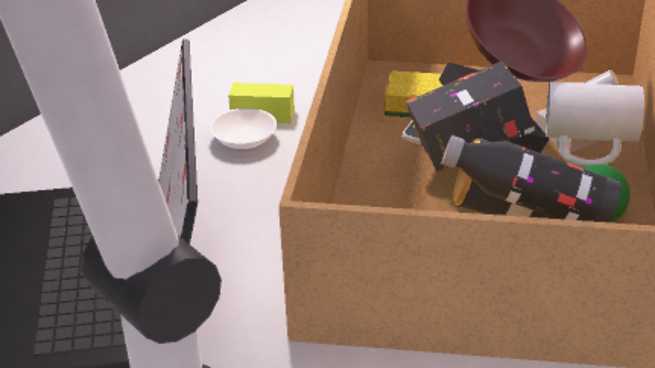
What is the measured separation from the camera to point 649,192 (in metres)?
1.27

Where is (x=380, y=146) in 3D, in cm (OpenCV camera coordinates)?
(6.9, -4.8, 136.6)

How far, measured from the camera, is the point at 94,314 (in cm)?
110.7

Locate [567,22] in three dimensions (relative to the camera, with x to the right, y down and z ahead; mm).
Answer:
(303, -204, 1332)

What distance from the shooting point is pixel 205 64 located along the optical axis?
61.47 inches

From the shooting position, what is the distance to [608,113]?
1225 mm

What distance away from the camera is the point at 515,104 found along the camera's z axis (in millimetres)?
1146

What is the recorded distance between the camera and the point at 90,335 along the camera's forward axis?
108.0 cm

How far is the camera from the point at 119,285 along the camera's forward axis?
0.85m

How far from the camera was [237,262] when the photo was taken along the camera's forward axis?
3.897 ft

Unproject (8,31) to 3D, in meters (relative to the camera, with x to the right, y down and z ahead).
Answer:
(-0.209, -0.100, 0.713)

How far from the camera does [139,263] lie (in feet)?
2.75
